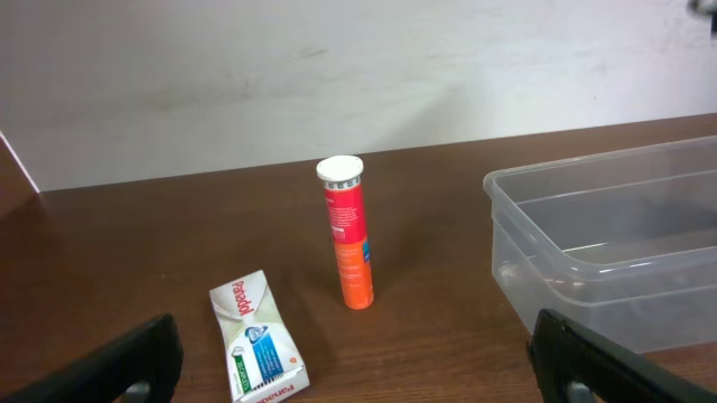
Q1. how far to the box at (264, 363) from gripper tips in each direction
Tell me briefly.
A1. Approximately 6cm left, 14cm down and 10cm forward.

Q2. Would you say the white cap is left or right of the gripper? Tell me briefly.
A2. Left, I think.

